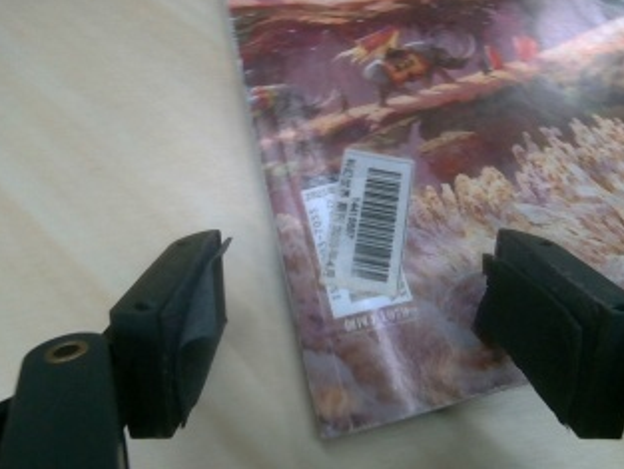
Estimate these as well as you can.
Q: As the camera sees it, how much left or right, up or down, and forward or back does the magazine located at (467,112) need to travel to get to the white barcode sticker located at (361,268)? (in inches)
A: left 1.5, down 2.0 and back 0.8
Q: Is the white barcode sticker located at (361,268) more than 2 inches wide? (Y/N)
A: N
